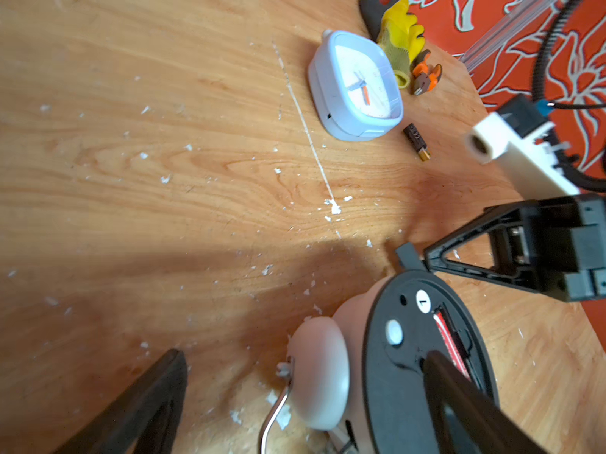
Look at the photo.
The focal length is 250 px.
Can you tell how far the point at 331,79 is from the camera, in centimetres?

Estimated at 22.0 centimetres.

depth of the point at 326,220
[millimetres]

Maybe 210 millimetres.

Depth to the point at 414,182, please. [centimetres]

Estimated at 30.3 centimetres.

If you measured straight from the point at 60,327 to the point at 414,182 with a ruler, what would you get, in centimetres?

Roughly 31.9 centimetres in a straight line.

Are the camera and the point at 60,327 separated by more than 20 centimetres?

no

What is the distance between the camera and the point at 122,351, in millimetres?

I'd say 120 millimetres.

